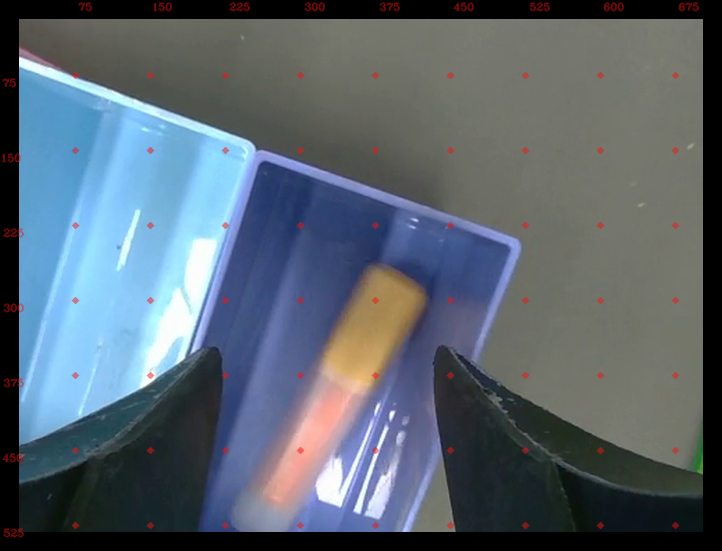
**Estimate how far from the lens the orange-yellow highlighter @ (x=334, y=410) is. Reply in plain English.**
Around 8.1 inches.

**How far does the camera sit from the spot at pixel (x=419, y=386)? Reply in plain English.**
Maybe 7.9 inches.

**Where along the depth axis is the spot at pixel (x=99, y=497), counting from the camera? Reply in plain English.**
Roughly 2.7 inches.

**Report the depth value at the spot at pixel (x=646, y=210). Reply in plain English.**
Its depth is about 8.6 inches.

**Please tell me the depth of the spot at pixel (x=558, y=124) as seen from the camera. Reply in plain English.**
Roughly 8.5 inches from the viewpoint.

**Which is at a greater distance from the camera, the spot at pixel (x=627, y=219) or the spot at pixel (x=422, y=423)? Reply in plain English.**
The spot at pixel (x=627, y=219) is deeper.

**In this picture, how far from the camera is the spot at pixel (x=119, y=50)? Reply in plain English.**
8.1 inches, roughly.

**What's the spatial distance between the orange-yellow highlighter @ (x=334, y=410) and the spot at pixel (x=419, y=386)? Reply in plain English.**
1.3 inches or so.

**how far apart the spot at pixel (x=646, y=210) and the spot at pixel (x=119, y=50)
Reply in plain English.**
Roughly 8.5 inches.

